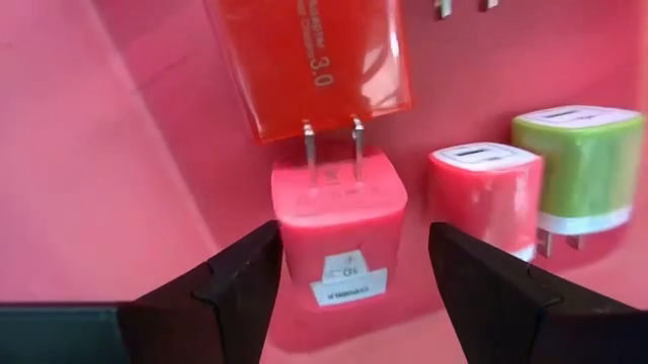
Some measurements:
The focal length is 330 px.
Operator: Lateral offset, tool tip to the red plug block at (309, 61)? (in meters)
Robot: left by 0.014 meters
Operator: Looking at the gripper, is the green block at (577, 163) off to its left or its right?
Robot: right
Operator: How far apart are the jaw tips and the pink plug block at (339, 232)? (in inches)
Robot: 1.1 inches
